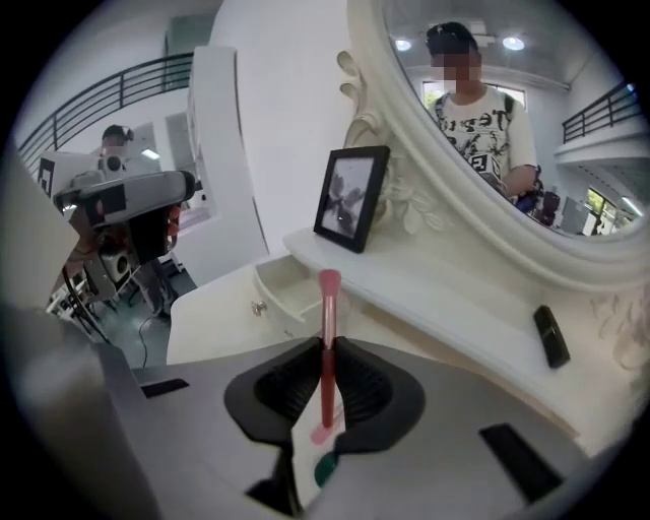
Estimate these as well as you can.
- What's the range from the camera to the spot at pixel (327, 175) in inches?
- 10.2 inches
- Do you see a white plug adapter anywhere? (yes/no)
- No
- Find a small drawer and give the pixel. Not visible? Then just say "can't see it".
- (287, 287)
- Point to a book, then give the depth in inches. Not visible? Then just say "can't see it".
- can't see it
